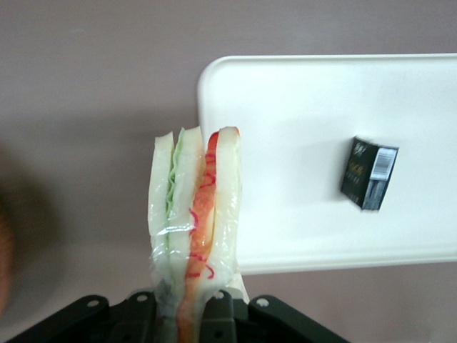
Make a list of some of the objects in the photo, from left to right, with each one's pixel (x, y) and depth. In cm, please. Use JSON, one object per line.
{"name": "white tray", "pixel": [297, 118], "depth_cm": 31.8}
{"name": "small black box", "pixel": [366, 177], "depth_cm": 29.0}

